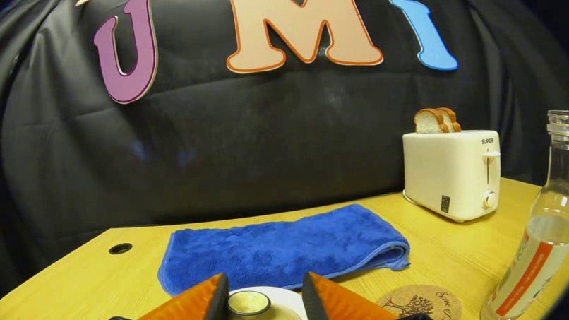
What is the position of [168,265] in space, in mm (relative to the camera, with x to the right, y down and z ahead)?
(-146, 149, 233)

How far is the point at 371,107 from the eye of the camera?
0.44 metres

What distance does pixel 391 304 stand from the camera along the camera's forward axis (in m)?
0.15

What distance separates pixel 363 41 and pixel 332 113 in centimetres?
20.7

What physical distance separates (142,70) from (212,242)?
376mm

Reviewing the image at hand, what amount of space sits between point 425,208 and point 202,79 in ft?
1.70

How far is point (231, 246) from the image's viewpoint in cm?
27.1

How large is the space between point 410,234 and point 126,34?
69.3cm

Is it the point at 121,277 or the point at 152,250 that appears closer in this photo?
the point at 121,277

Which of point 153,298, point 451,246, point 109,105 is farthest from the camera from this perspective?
point 109,105

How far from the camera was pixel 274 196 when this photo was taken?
18.45 inches

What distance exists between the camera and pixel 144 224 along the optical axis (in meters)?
0.46

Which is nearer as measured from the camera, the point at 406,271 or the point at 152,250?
the point at 406,271

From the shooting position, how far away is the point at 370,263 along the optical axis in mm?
224

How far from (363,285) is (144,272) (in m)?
0.29

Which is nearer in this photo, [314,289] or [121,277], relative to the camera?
[314,289]

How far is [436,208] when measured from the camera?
1.061 feet

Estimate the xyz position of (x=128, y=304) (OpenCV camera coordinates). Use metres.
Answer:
(-0.179, 0.186, 0.163)

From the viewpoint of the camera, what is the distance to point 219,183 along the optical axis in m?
0.45

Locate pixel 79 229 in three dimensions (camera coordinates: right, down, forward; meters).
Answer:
(-0.549, 0.199, 0.396)

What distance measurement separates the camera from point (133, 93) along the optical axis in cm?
37.9

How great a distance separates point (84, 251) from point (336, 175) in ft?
1.89

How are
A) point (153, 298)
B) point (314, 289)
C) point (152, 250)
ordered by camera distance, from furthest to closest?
1. point (152, 250)
2. point (153, 298)
3. point (314, 289)
